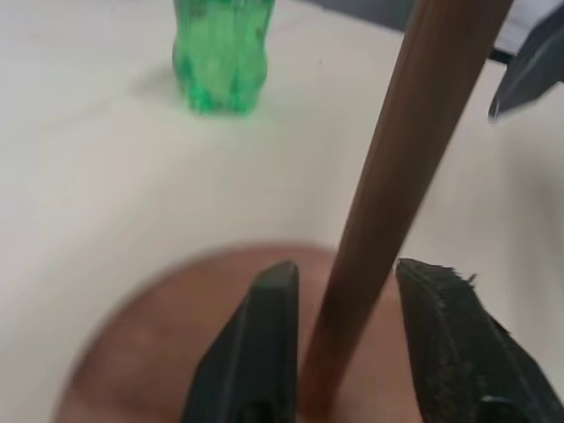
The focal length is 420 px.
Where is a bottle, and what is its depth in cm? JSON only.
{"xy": [222, 13], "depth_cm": 23.1}
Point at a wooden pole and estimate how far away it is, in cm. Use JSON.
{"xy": [459, 13], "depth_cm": 5.1}
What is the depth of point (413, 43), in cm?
6.0
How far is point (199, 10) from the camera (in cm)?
23.0
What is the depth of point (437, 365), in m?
0.070
